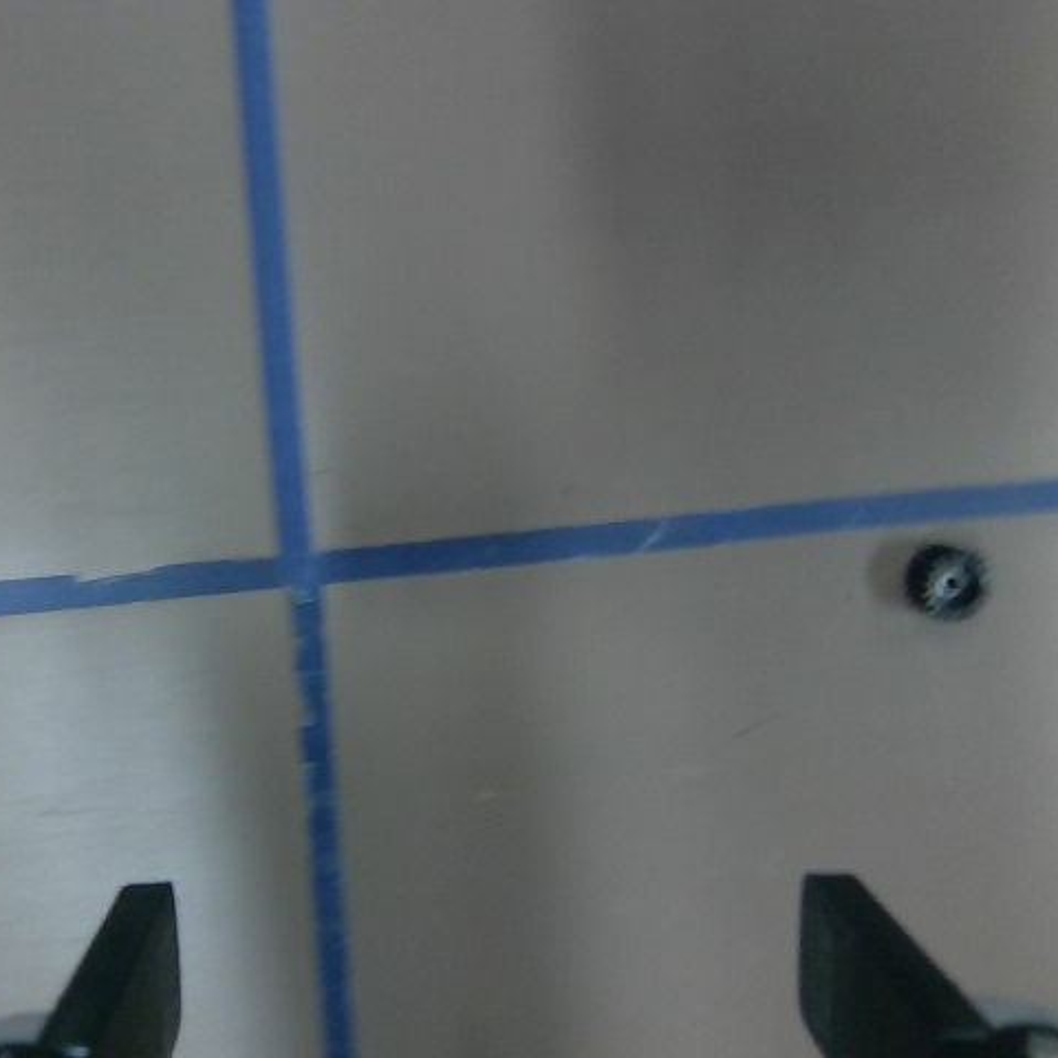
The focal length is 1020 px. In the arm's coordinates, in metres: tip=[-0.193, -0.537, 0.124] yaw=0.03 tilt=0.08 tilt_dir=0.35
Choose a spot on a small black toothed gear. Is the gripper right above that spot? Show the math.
Small black toothed gear: at (948, 578)
Going straight down, the gripper lands at: (415, 690)
Offset right in the image ≈ 0.158 m
Offset up in the image ≈ 0.028 m
Image right, in the arm's axes = (cos(yaw), sin(yaw)) = (cos(0.03), sin(0.03)) = (1.000, 0.030)
Image up, in the arm's axes = (-sin(yaw), cos(yaw)) = (-0.030, 1.000)
Move = offset right × image right + offset up × image up = 0.158 × (1.000, 0.030) + 0.028 × (-0.030, 1.000) = (0.157, 0.033) m
Goal = tip + move = (-0.193, -0.537) + (0.157, 0.033) = (-0.036, -0.504) m
Length of the move = √(0.157² + 0.033²) = 0.160 m
Lined up (within 0.02 m)? 0.160 ≥ 0.02, so no
